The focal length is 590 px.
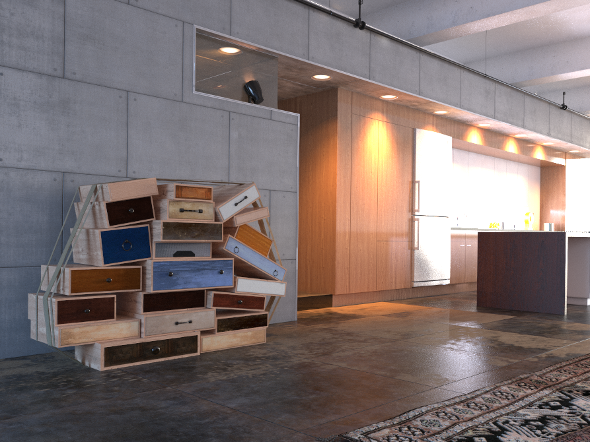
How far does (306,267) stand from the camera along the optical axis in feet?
24.8

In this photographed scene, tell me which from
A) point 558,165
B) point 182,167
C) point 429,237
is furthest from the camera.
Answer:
point 558,165

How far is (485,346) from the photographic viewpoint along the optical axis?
15.1 feet

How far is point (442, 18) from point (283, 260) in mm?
3751

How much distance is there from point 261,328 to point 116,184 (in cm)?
163

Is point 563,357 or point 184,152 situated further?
point 184,152

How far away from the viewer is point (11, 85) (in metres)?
4.25

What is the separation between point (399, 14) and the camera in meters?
7.76

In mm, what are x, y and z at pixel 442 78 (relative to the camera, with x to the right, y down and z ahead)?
(2021, -1946, 7949)

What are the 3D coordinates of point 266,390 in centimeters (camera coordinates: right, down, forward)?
(-16, 96, 330)

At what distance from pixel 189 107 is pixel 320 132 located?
2534 millimetres

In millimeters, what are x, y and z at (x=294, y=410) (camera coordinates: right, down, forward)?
(-2, 952, 2910)

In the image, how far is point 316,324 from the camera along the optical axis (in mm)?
5796

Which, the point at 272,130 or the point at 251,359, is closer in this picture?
the point at 251,359

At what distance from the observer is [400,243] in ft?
26.5

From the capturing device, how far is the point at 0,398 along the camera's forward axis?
10.4 feet

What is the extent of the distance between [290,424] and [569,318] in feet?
15.5

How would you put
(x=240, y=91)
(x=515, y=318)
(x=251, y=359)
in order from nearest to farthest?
(x=251, y=359) → (x=240, y=91) → (x=515, y=318)

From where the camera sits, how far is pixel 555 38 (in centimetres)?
885

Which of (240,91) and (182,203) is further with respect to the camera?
(240,91)

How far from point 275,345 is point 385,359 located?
96cm

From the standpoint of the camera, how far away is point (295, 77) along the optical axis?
269 inches

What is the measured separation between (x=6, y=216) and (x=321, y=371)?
7.99 feet
